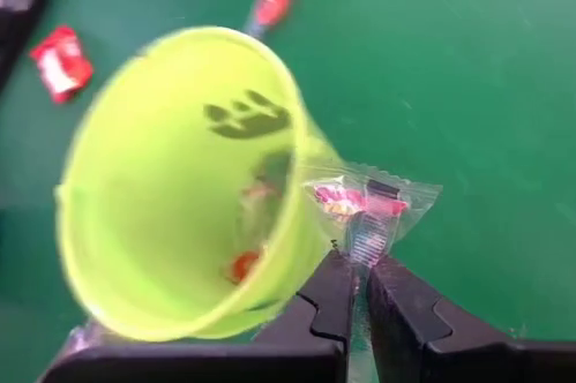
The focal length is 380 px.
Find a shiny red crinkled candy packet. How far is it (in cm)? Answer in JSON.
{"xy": [64, 65], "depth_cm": 41.4}
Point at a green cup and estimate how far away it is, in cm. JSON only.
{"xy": [197, 111], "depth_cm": 23.1}
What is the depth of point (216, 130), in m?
0.249
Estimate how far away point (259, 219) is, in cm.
26.6
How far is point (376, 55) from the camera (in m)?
0.269
